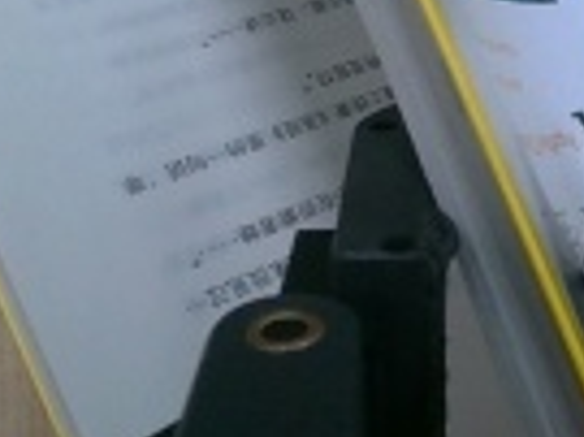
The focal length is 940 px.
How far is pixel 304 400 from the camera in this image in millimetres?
63

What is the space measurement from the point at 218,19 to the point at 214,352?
0.100m

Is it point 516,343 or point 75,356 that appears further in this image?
point 75,356

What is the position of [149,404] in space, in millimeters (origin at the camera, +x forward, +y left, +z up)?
(133, 18, -24)

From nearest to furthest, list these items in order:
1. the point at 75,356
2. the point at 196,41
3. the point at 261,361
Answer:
the point at 261,361 → the point at 75,356 → the point at 196,41

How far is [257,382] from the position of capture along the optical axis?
2.58 inches

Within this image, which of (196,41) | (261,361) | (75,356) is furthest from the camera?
(196,41)

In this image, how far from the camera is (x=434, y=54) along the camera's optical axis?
0.088m

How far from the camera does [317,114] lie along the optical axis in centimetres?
15.4

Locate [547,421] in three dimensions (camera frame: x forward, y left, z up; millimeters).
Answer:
(81, -22, -17)

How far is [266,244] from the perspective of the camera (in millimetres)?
134

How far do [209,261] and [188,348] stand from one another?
1.4 centimetres

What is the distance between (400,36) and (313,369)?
3.7 cm

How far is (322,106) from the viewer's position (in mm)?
156

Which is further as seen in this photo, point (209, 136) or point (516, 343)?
point (209, 136)

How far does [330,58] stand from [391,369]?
0.309 feet

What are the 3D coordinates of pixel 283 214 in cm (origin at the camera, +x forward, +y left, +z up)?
(13.8, 0.1, 0.1)

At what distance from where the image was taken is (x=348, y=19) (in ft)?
0.546

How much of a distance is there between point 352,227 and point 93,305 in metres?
0.067

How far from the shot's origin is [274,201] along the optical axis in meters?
0.139

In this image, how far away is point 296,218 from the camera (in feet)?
0.455

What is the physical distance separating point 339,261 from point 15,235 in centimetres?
7.6
